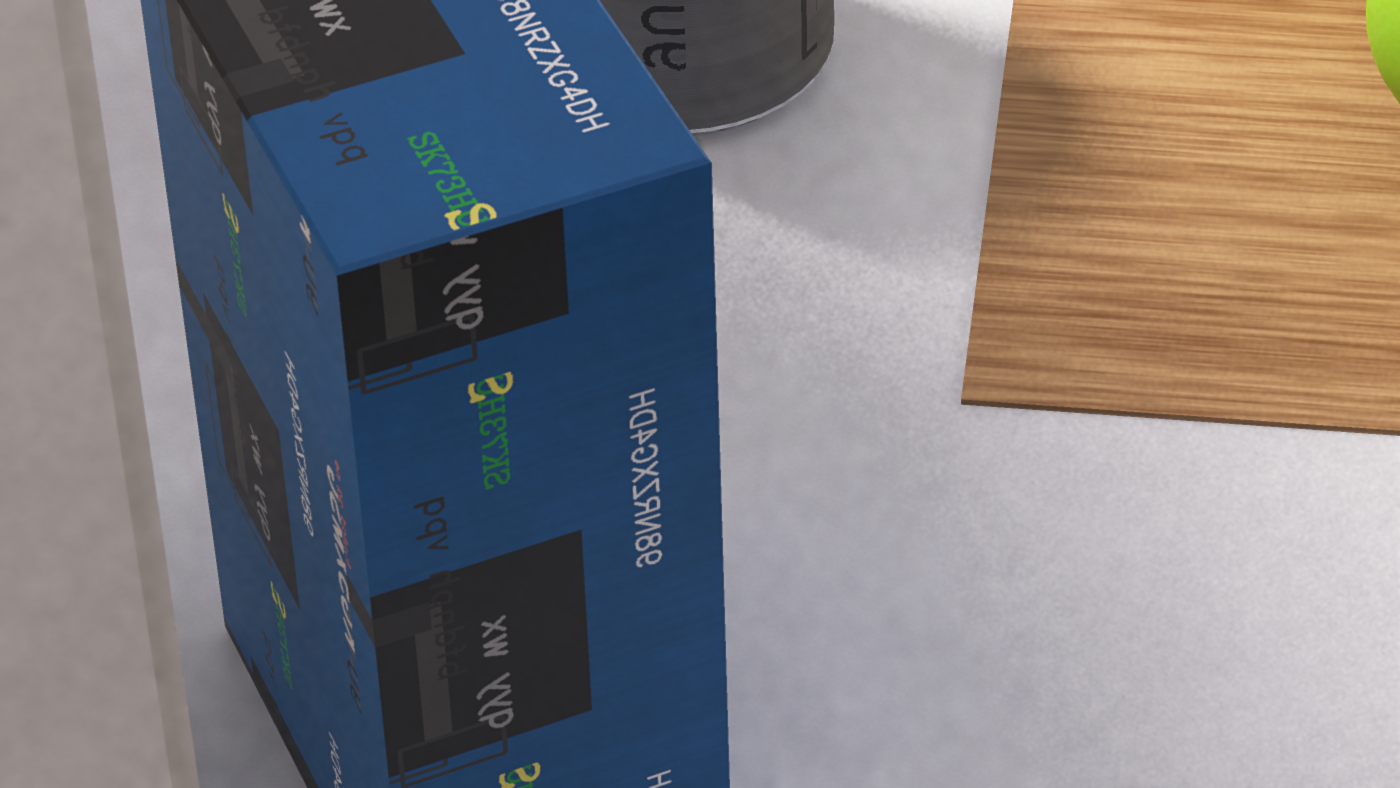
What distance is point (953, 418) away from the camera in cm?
88.9

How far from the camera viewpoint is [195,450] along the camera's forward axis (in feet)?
2.91

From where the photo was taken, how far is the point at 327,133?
27.51 inches

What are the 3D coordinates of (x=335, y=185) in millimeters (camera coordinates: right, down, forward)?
(-55, -31, 690)

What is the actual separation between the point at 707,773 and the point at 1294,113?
24.2cm

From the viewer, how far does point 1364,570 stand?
2.810ft

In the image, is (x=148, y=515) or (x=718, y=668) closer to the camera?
(x=148, y=515)

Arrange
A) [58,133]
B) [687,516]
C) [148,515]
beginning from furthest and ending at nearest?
[687,516], [148,515], [58,133]

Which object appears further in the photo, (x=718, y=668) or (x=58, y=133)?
(x=718, y=668)

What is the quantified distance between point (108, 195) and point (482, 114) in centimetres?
22.8

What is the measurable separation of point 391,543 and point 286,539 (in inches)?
2.34

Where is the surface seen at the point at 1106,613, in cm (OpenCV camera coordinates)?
(7.5, 4.1, 85.0)

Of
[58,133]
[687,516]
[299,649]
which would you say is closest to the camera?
[58,133]

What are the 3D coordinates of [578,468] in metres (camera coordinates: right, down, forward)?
(-0.019, 0.012, 0.723)

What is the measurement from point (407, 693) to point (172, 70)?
10.8 centimetres

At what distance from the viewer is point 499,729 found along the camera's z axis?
75.4 centimetres

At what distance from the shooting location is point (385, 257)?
67.8 cm

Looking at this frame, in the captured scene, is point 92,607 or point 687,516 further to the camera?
point 687,516

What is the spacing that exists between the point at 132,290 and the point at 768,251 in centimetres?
12.8

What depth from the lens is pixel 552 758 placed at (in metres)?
0.76

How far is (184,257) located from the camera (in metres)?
0.78

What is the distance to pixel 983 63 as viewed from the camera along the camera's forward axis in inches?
38.14

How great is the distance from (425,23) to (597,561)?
3.58 inches
